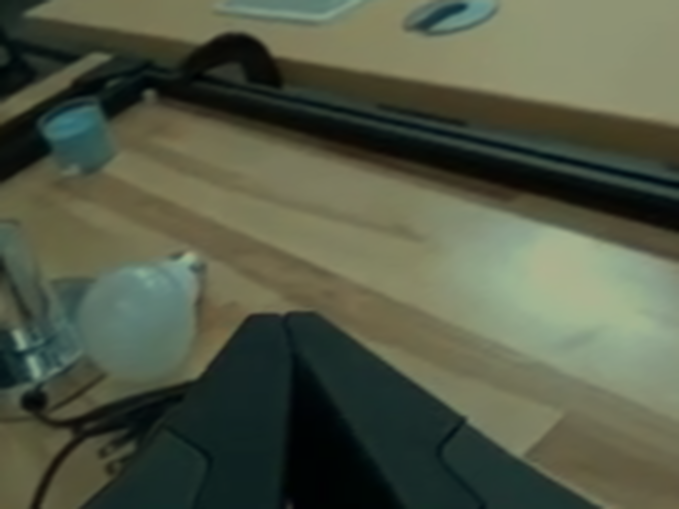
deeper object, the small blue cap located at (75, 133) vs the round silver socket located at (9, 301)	the small blue cap
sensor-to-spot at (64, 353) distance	458 mm
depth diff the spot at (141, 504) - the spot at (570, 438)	-295 mm
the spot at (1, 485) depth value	410 mm
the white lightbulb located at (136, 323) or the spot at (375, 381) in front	the spot at (375, 381)
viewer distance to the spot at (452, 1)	744 mm
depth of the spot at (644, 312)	404 mm
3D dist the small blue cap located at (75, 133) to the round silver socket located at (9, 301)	246 mm
